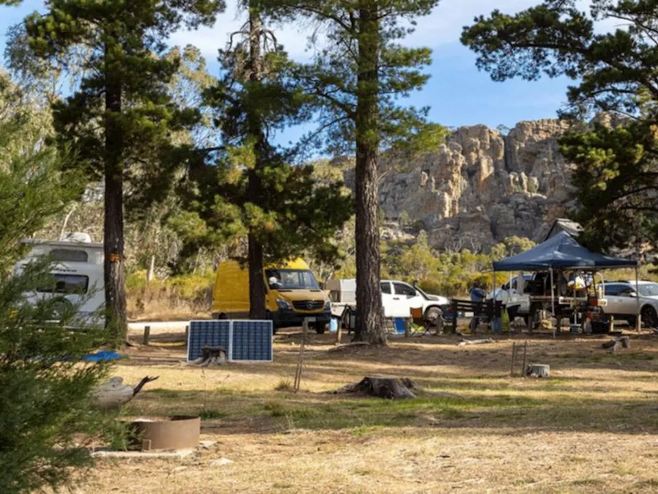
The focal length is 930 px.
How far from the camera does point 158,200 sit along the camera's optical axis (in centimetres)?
2135

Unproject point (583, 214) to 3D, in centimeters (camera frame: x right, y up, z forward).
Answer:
(627, 80, 2271)

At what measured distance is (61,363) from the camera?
416cm

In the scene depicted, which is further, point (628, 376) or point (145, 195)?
point (145, 195)

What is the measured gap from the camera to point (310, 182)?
74.5ft

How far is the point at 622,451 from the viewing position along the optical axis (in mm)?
6599

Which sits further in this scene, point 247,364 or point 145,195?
point 145,195

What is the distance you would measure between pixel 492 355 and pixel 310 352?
139 inches

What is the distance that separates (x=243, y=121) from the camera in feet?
74.9

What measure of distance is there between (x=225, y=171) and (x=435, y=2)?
660cm

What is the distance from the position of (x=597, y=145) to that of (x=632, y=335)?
4611mm

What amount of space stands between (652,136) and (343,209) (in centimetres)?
746

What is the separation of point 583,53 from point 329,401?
14677 millimetres

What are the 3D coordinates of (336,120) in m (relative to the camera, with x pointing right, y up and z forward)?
(0.17, 2.64, 19.46)

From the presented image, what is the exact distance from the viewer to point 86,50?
98.2 ft

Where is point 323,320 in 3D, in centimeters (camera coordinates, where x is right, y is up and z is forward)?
(-14, -201, 2562)

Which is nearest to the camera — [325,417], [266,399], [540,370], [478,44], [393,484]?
[393,484]

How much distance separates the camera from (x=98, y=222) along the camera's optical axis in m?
52.7

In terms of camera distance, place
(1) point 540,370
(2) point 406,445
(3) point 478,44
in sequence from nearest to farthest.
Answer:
(2) point 406,445 → (1) point 540,370 → (3) point 478,44

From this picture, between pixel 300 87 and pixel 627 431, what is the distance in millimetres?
12644

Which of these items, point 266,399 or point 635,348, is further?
point 635,348

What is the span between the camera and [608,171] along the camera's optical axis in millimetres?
21468

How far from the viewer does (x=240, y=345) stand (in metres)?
15.1
